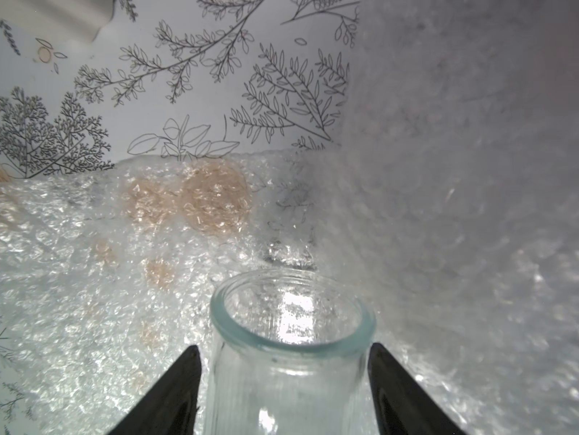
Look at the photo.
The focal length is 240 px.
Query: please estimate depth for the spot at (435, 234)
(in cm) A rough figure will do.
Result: 13 cm
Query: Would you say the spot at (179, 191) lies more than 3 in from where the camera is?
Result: yes
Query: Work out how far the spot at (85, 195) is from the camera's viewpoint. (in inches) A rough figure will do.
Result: 6 in
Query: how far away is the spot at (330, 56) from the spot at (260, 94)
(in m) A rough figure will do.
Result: 0.04 m
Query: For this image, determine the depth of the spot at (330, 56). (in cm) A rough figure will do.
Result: 12 cm
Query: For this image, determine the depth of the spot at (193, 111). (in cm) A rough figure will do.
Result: 13 cm
